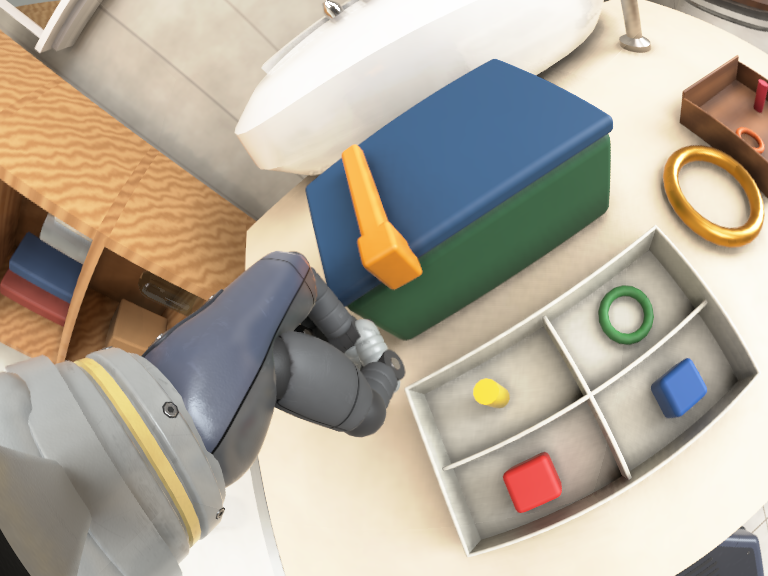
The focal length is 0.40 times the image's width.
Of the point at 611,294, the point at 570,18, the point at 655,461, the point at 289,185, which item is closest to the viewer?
the point at 655,461

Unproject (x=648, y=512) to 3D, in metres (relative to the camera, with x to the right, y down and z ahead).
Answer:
(0.173, 0.147, 0.108)

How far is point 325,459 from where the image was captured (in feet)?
0.846

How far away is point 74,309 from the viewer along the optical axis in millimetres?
498

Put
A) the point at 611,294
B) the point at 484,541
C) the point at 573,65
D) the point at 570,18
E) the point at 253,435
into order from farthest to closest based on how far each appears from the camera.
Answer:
1. the point at 573,65
2. the point at 570,18
3. the point at 611,294
4. the point at 484,541
5. the point at 253,435

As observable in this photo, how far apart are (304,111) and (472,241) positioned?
25.6 cm

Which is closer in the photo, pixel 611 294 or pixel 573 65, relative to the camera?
pixel 611 294

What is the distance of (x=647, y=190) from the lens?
0.192 metres

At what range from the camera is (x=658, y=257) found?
0.165m

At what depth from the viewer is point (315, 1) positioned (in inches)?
23.67

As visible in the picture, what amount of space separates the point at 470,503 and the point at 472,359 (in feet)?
0.350

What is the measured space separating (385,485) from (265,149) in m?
0.421

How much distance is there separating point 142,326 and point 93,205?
2.127ft

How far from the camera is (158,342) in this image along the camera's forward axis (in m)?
0.070

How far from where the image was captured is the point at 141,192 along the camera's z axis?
1.813ft

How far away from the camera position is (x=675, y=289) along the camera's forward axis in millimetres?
152

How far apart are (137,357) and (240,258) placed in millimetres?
816

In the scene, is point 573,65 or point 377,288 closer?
point 377,288

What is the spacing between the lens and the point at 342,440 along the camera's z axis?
258mm

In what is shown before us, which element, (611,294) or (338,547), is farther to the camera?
(338,547)

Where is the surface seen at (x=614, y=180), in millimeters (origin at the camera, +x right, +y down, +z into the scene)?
(211, -98, 214)

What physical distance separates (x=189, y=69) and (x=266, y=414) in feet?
3.417

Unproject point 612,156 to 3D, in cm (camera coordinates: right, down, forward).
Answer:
(22.2, -12.8, 22.2)
